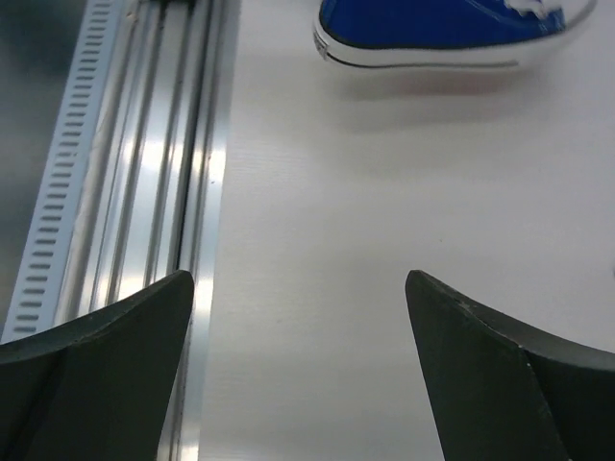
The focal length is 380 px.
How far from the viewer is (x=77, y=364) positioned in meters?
0.073

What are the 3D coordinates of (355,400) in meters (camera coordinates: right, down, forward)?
(0.038, 0.134, 0.301)

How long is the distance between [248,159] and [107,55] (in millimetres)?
196

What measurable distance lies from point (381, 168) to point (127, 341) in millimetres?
309

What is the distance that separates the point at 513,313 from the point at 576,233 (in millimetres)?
103

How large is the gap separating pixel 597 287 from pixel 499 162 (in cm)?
14.3

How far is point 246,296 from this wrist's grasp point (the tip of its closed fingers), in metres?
0.186

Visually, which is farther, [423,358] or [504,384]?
[423,358]

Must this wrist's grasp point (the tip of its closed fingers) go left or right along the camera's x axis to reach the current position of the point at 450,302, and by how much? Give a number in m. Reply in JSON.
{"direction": "right", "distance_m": 0.047}

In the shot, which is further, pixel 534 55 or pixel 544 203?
pixel 544 203

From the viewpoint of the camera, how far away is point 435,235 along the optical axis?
1.134 ft

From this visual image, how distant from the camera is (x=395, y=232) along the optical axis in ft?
1.133

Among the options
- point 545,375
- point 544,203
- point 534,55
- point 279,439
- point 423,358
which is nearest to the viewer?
point 545,375

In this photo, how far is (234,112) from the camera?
38.1cm

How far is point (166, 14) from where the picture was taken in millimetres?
415

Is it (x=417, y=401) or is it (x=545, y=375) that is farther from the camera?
(x=417, y=401)

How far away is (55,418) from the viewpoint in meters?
0.067

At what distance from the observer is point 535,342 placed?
0.282ft

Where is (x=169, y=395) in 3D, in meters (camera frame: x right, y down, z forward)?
(-0.046, 0.054, 0.125)

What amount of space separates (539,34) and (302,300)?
300mm

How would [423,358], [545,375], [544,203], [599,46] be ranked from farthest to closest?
1. [599,46]
2. [544,203]
3. [423,358]
4. [545,375]

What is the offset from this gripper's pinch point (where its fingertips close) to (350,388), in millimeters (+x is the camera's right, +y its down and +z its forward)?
(38, 105, 155)

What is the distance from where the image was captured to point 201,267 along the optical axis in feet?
1.090

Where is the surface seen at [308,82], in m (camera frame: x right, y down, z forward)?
(0.002, -0.159, 0.395)

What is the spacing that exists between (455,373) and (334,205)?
259 mm

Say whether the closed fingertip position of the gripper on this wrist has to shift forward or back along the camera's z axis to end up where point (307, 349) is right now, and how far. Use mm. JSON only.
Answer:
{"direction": "forward", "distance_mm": 163}

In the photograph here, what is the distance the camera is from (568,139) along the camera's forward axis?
1.248 ft
